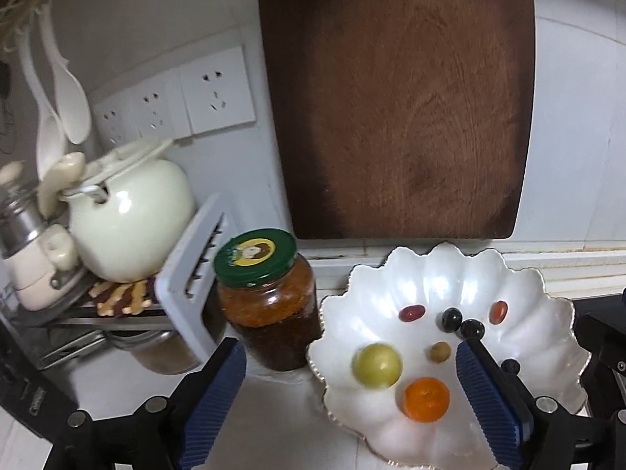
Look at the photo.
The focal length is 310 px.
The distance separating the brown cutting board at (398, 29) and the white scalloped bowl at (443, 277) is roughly 294 mm.
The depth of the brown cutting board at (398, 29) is 228 mm.
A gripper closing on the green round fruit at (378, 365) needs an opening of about 49 mm.
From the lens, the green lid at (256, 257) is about 277 mm away.
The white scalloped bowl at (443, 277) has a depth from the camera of 390 mm.
